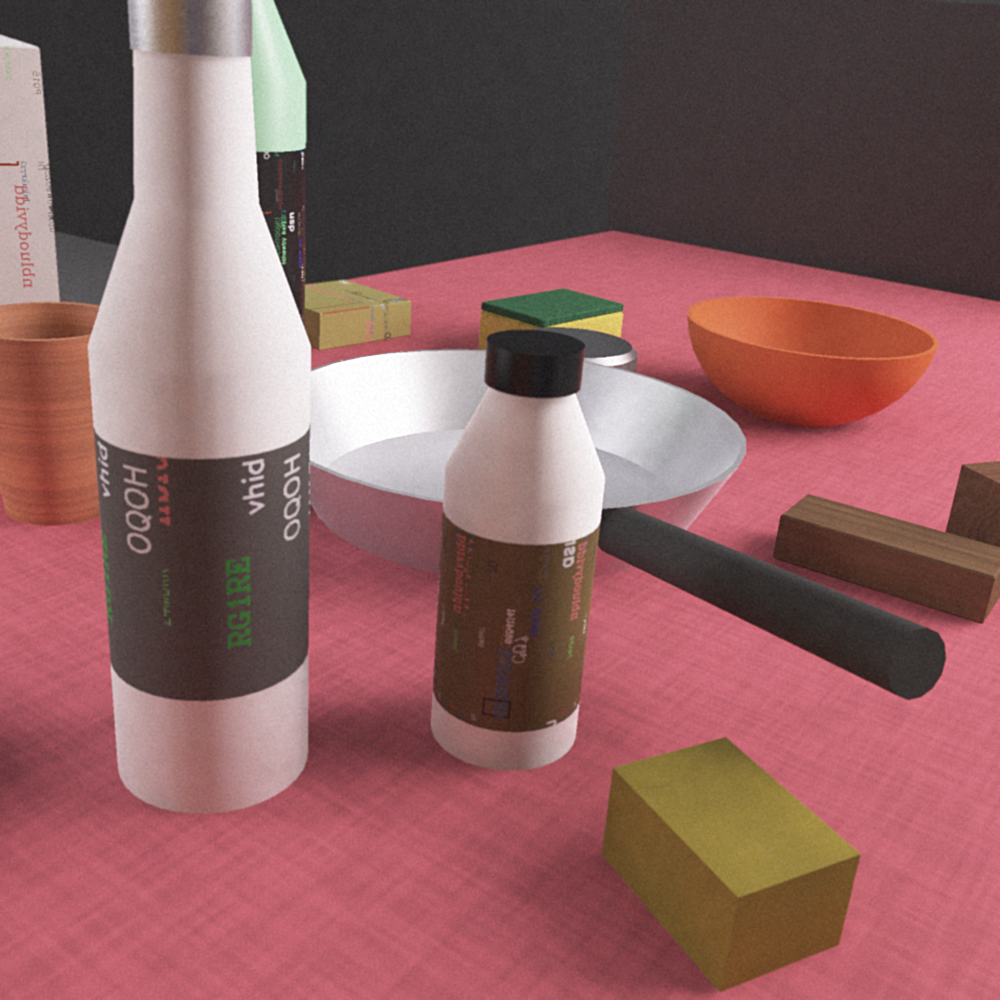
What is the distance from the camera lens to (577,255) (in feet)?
4.035

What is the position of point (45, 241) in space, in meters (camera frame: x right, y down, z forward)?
(-0.230, -0.131, 0.577)

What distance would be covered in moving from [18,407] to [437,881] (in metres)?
0.293

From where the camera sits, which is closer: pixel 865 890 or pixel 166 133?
pixel 166 133

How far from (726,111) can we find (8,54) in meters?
0.907

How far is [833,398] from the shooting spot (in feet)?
2.269

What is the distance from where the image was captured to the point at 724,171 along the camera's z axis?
1292 millimetres

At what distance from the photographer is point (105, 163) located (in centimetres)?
428.2

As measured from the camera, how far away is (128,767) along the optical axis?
34.9 centimetres

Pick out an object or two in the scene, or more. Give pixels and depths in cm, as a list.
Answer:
- bottle (202, 437): 29.9 cm

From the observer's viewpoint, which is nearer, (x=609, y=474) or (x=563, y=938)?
(x=563, y=938)

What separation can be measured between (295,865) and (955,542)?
1.110 ft

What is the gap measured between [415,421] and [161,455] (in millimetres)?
364

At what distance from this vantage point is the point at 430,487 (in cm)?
58.5

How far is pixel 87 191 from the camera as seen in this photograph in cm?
438.0

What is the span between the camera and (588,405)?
0.666 meters

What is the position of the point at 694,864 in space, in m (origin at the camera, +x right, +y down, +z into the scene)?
(0.051, 0.095, 0.297)
